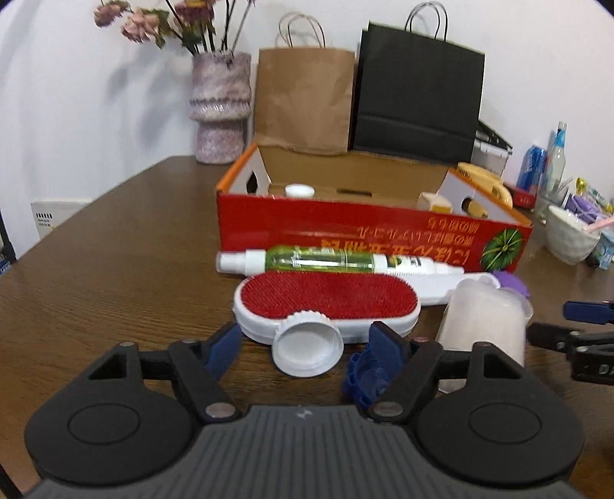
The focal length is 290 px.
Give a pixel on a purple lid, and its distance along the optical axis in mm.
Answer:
[512,282], 244 mm

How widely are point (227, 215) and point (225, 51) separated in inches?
16.12

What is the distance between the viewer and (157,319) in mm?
193

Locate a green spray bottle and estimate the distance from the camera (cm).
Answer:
[326, 259], 22.9 cm

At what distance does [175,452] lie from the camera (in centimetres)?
4.2

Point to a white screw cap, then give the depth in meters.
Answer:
(307, 351), 0.158 meters

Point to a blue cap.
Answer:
[363,380]

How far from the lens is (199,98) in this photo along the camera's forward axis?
47.1 centimetres

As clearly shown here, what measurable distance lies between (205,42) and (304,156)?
32.8 cm

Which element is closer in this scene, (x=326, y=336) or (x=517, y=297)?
(x=326, y=336)

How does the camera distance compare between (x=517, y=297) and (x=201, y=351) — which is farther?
(x=517, y=297)

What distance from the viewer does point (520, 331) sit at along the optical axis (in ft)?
0.52

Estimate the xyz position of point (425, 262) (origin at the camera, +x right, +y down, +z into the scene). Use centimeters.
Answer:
(10.7, 0.6, 24.2)

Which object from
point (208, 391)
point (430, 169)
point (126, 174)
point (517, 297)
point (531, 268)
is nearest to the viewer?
point (208, 391)

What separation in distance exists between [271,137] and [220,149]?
0.361 feet

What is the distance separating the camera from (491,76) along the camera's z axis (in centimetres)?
48.9

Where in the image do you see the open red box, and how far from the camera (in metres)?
[345,227], 0.242 metres

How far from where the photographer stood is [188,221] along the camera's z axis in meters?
0.33

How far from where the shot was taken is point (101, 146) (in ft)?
2.10

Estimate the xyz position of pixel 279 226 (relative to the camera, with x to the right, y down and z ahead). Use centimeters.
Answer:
(-2.3, -2.5, 24.1)

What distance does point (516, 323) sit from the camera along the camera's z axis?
0.16 meters

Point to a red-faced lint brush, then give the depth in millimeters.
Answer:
(326, 299), 188 millimeters

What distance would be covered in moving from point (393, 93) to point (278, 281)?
1.494 feet
